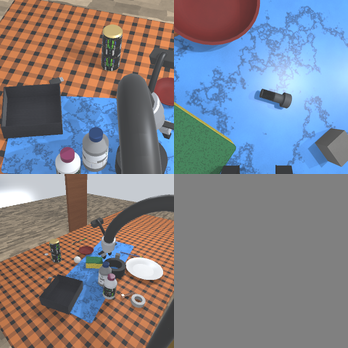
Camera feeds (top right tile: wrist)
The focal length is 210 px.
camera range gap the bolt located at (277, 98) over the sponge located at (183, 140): 5.0 cm.
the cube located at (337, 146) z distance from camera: 21.3 cm.
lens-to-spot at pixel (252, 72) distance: 22.7 cm.
